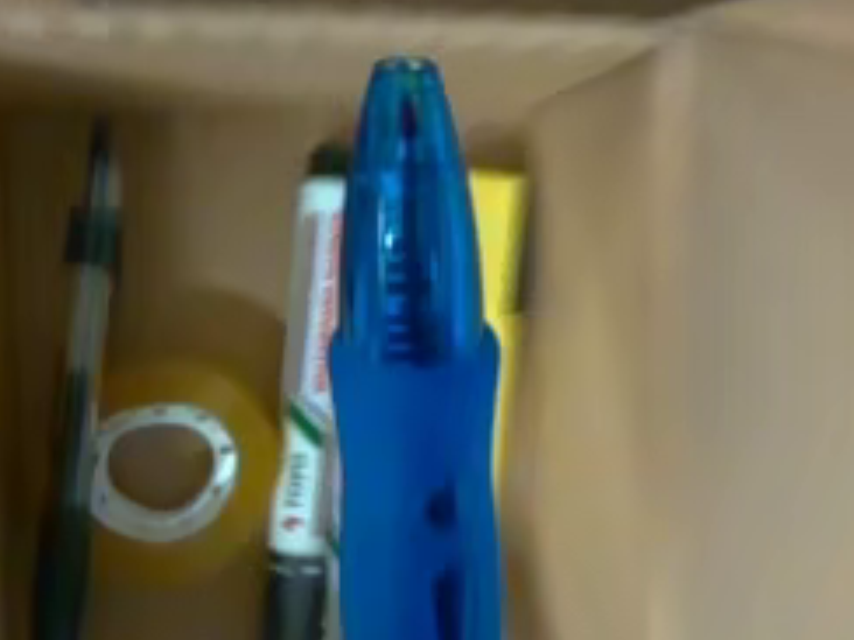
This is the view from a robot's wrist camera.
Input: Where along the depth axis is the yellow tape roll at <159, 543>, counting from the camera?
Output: About 28.1 cm
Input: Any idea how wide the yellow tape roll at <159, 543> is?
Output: About 4.3 cm
